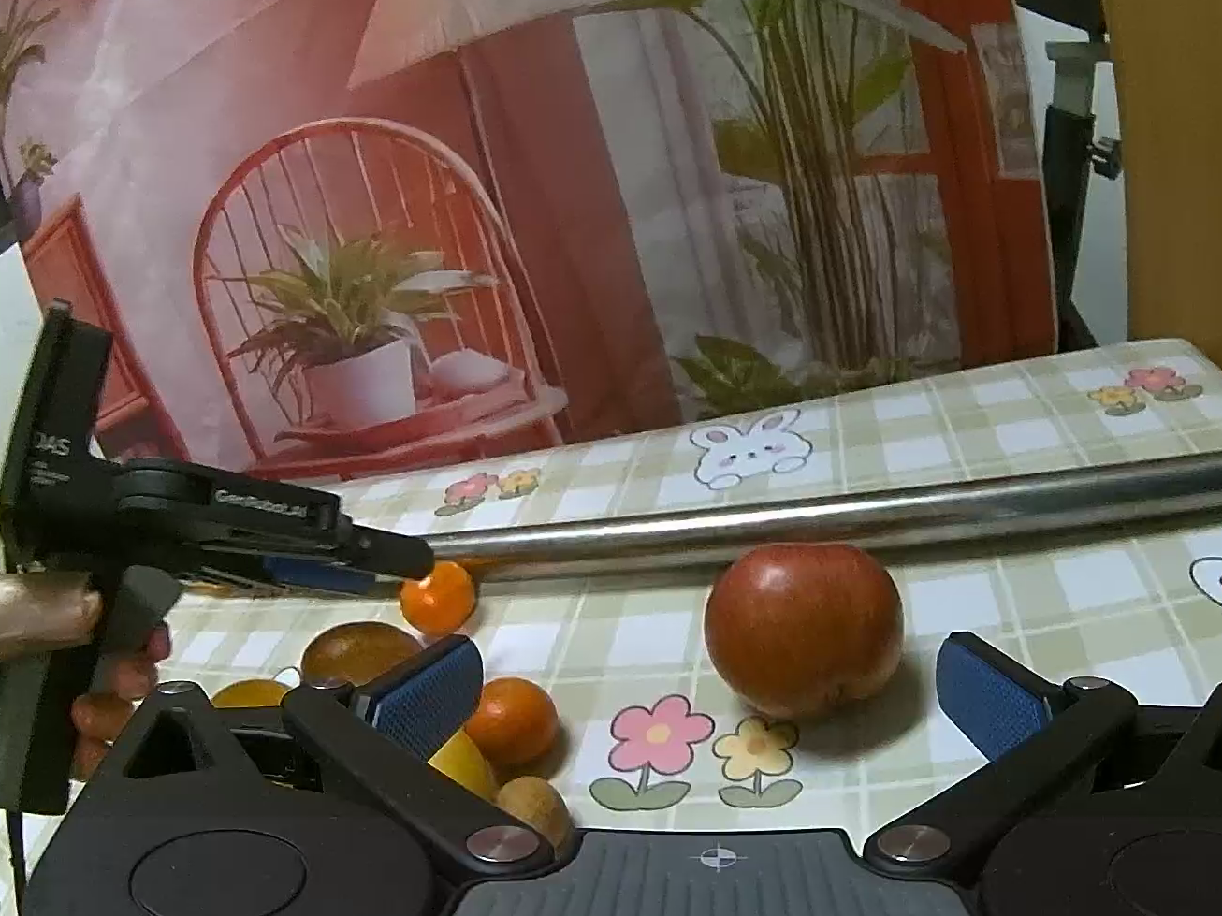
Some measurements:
the brown fruit near (801,621) width estimate: 6.9 centimetres.
estimated 3D distance, the brown fruit near (801,621) to the metal rod near (1082,499): 15.0 centimetres.
the metal rod z-depth: 28.0 centimetres.
